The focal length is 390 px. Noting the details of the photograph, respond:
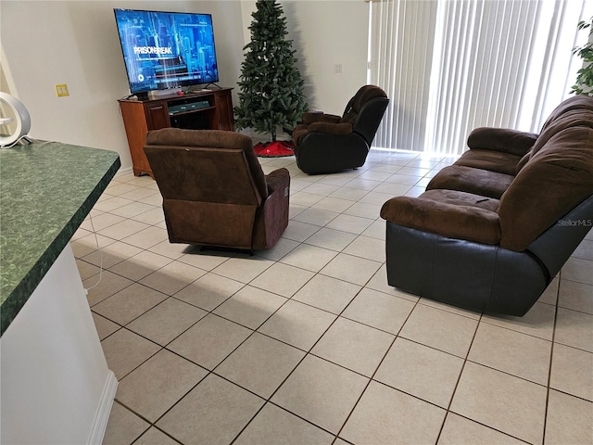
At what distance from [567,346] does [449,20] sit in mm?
3957

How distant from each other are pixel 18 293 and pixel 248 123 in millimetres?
4991

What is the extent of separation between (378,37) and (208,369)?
15.3ft

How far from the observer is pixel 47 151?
67.6 inches

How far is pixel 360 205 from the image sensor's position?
3.64 meters

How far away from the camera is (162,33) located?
459 cm

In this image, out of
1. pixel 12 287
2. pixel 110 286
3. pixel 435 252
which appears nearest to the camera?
pixel 12 287

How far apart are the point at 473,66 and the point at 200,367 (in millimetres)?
4421

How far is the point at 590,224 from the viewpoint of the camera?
1.66m

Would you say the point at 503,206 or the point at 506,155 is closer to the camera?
the point at 503,206

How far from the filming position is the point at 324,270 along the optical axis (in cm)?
257

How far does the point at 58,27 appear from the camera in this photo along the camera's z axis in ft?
13.0

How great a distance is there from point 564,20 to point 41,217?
484 cm

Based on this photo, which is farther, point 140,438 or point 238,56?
point 238,56

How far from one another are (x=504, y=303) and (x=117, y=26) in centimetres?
461

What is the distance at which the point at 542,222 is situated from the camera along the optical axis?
1703 mm

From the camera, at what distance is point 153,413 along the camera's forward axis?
5.17 feet

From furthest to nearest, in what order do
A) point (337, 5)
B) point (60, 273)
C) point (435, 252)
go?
point (337, 5)
point (435, 252)
point (60, 273)

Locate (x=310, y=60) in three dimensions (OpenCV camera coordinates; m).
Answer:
(0.21, -2.37, 5.65)

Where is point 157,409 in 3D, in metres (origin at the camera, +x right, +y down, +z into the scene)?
(-0.57, 0.77, 1.59)

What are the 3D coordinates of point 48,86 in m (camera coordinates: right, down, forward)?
(-2.56, -1.40, 3.99)

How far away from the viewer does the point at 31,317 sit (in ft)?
3.53

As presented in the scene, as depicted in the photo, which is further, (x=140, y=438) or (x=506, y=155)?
(x=506, y=155)
